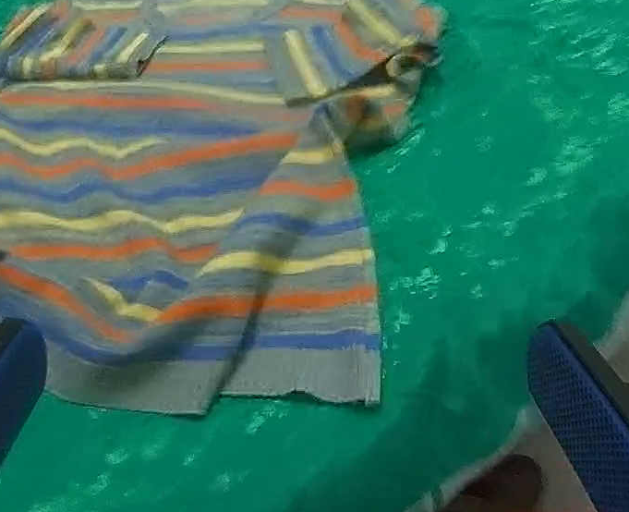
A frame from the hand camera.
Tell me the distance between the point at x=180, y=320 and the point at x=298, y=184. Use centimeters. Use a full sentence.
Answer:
In the real scene, the point at x=180, y=320 and the point at x=298, y=184 are separated by 12.0 centimeters, point to point.
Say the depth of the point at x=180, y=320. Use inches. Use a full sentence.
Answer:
In camera coordinates, the point at x=180, y=320 has a depth of 11.7 inches.
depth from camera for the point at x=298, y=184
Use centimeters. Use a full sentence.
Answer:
Along the camera's viewing axis, the point at x=298, y=184 is 36.2 centimeters out.
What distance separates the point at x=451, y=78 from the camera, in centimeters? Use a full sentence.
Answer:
The z-distance from the camera to the point at x=451, y=78 is 44.3 centimeters.
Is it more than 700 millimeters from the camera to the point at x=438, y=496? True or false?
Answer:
false
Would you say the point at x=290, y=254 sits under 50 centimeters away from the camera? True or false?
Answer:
true
